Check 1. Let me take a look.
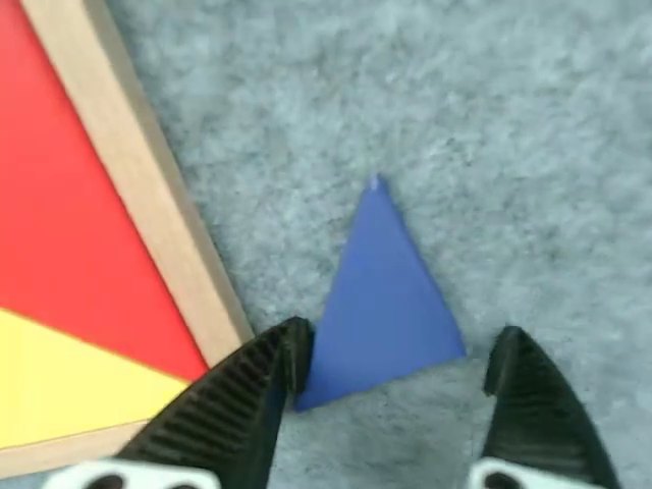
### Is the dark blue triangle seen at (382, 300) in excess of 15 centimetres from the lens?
no

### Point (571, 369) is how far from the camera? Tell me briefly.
The distance from the camera to point (571, 369) is 12 centimetres.

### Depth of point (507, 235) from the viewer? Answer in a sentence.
As far as I can tell, point (507, 235) is 10 centimetres from the camera.

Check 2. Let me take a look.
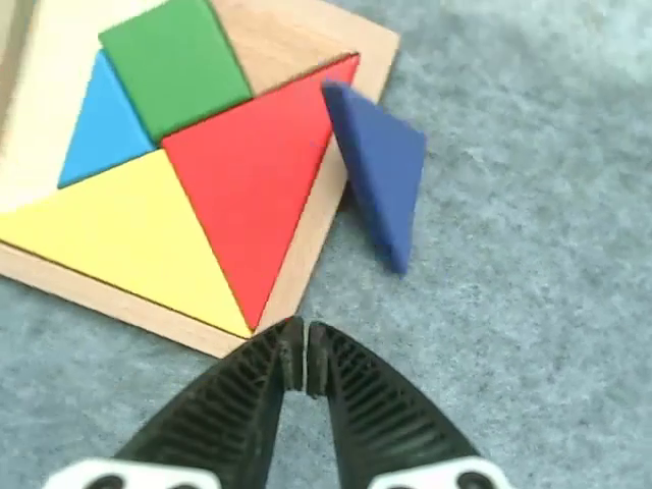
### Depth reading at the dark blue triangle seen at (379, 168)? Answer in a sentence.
The picture puts the dark blue triangle seen at (379, 168) at a depth of 13 centimetres.

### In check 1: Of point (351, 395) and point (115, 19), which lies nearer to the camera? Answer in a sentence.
When point (351, 395) and point (115, 19) are compared by distance to the camera, the closer is point (115, 19).

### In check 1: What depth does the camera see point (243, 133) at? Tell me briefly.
Point (243, 133) lies at roughly 9 centimetres from the camera.

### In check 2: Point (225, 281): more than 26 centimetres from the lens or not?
no

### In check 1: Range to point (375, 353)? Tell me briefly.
In camera coordinates, point (375, 353) has a depth of 11 centimetres.

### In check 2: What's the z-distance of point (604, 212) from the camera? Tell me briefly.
The distance from the camera to point (604, 212) is 16 centimetres.

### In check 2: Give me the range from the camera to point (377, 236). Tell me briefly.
The depth of point (377, 236) is 15 centimetres.

